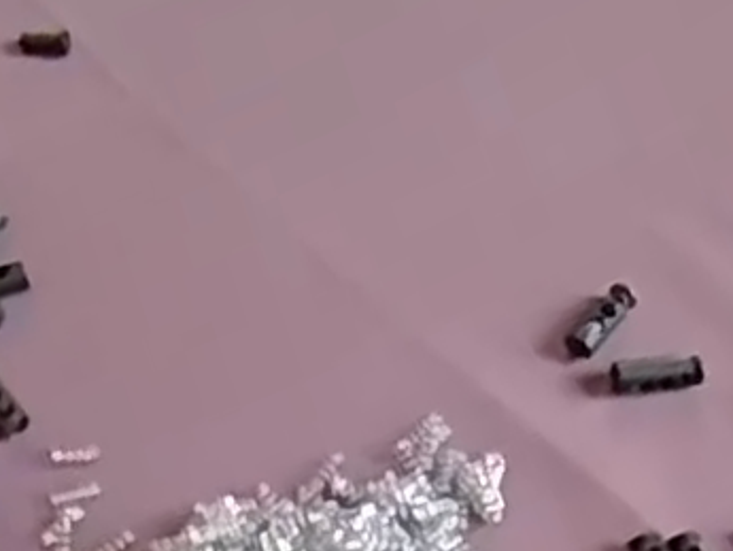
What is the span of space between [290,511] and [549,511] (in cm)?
6.9

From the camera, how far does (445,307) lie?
40.8cm

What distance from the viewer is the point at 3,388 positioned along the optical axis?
374mm

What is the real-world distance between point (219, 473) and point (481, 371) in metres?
0.08

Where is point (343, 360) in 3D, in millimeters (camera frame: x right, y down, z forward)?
(-7, 24, 397)

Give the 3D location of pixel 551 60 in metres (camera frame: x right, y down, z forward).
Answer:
(0.063, -0.073, 0.484)

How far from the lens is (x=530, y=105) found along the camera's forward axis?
47.1 centimetres

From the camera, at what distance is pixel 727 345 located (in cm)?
40.2

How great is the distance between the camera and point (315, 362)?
39.5 cm

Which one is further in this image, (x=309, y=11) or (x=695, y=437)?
(x=309, y=11)

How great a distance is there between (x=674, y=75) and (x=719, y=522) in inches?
6.71

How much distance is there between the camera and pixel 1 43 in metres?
0.45

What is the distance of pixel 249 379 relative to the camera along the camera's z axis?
1.281 feet

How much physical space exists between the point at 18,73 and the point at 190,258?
0.09 metres

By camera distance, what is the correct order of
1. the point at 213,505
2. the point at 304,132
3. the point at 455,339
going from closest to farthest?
the point at 213,505, the point at 455,339, the point at 304,132

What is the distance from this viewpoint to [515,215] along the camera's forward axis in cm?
43.2

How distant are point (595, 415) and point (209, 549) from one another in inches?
4.55

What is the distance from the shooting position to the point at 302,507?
358 millimetres

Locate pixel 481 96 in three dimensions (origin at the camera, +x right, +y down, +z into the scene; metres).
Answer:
(0.038, -0.060, 0.472)

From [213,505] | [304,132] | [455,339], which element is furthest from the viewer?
[304,132]

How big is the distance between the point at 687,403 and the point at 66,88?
215mm

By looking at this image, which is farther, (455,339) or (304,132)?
(304,132)

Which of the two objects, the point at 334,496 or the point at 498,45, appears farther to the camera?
the point at 498,45
